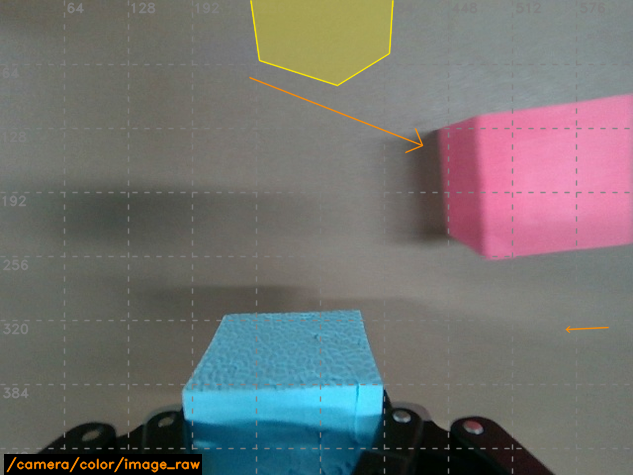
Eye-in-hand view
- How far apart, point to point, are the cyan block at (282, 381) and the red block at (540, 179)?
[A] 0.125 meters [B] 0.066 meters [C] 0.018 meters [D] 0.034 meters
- A
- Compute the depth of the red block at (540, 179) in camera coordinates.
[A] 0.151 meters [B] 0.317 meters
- A
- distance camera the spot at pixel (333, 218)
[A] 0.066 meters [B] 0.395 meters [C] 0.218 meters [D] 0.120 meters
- C
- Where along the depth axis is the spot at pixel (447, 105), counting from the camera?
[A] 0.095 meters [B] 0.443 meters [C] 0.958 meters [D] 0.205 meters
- D
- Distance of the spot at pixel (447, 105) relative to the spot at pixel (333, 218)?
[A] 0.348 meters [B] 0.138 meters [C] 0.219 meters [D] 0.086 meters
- D
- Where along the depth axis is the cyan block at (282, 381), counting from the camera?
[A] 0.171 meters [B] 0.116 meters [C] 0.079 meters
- B
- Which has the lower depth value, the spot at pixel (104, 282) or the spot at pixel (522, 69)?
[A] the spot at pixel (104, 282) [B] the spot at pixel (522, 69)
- B
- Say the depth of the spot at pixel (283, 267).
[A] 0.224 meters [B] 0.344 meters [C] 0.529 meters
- A
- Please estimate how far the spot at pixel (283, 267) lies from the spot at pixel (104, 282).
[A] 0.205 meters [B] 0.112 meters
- B
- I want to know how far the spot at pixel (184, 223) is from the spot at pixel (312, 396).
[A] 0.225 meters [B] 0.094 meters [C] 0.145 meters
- C
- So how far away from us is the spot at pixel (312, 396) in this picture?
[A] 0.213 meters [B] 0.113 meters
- B
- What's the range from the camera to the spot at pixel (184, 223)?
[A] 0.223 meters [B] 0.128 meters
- A
